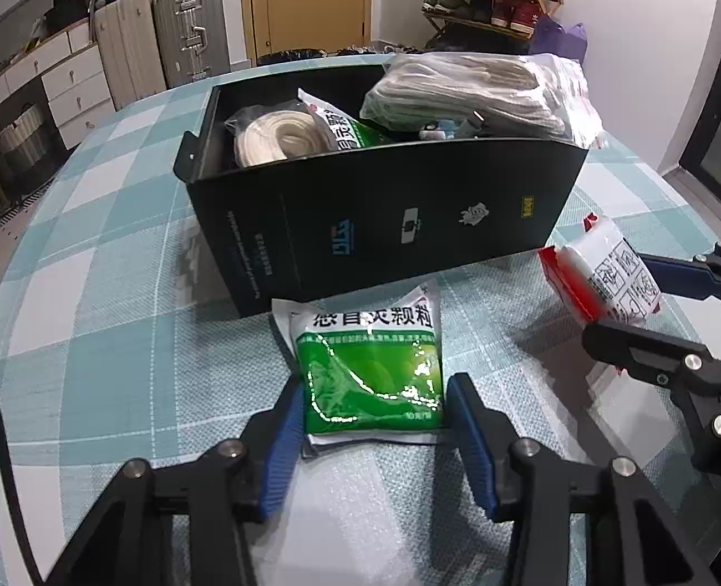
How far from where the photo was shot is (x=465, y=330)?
154 mm

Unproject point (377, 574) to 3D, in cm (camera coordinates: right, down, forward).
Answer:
(0.4, 9.9, 9.0)

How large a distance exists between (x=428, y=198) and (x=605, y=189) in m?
0.231

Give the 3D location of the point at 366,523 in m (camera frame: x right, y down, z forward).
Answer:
(0.001, 0.083, 0.102)

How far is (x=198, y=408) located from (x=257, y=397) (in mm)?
27

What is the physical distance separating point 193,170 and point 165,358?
8.9cm

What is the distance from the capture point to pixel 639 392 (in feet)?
0.417

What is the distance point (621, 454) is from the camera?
0.109 meters

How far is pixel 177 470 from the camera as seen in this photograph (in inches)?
2.74

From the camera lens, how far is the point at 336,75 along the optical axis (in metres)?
0.182

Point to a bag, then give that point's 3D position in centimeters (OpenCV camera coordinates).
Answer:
(277, 136), at (-4.8, -8.9, 17.5)

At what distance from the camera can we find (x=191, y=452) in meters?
0.115

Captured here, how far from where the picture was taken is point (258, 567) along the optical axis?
0.290 feet

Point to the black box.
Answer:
(382, 225)

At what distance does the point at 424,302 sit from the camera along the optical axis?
0.477ft

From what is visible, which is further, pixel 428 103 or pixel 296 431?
pixel 428 103

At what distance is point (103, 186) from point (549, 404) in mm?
377

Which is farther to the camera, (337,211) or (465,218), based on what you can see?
(465,218)

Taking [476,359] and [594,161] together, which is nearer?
[476,359]
